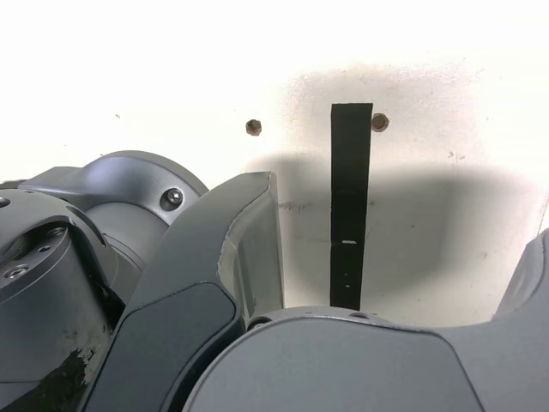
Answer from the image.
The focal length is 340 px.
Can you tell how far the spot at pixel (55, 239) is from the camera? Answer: 119 mm
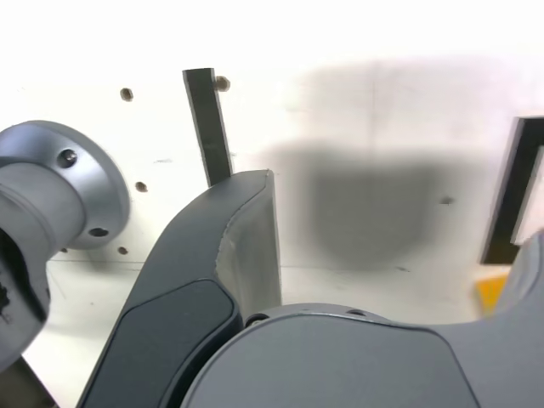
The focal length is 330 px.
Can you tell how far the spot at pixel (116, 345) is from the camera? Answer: 65 mm
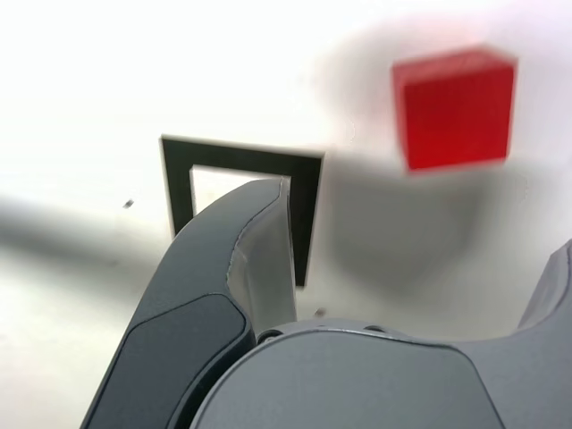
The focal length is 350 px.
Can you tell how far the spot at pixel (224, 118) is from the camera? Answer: 195 mm
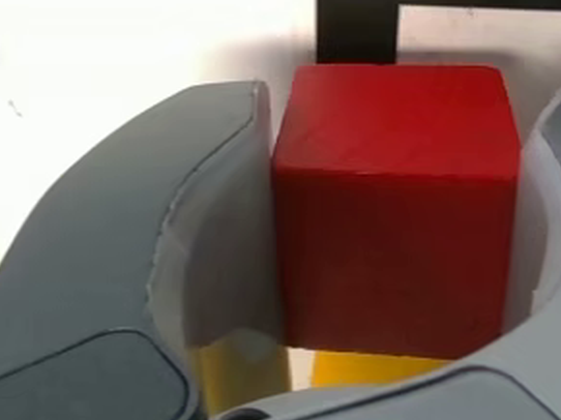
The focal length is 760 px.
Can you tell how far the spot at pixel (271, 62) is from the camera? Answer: 172 mm
